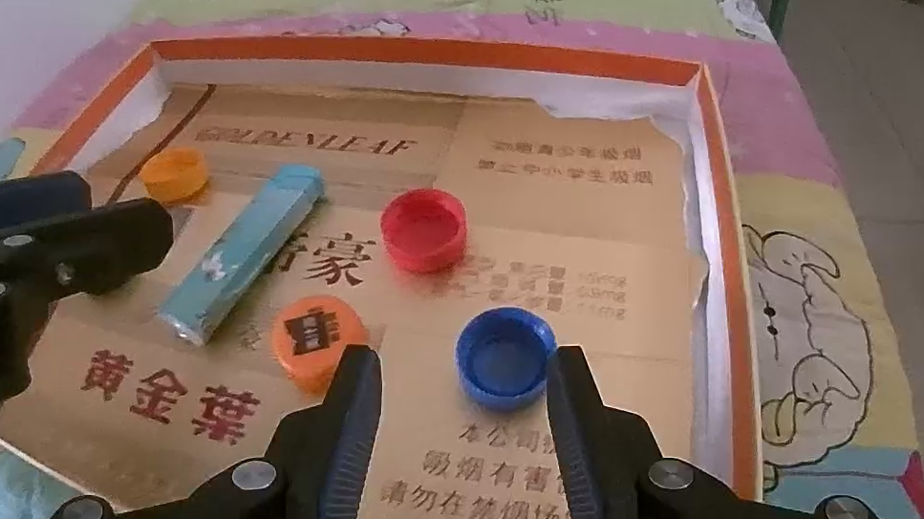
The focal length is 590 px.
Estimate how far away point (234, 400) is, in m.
0.177
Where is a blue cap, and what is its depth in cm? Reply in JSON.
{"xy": [505, 353], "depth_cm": 17.7}
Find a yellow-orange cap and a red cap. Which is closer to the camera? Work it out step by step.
Yellow-orange cap: at (177, 171), depth ≈ 23.4 cm
Red cap: at (424, 229), depth ≈ 21.0 cm
Depths: 21.0 < 23.4
Closer to the camera: red cap
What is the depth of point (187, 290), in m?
0.191
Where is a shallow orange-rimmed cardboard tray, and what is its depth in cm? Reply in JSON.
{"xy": [722, 226], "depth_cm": 19.2}
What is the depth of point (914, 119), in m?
1.101
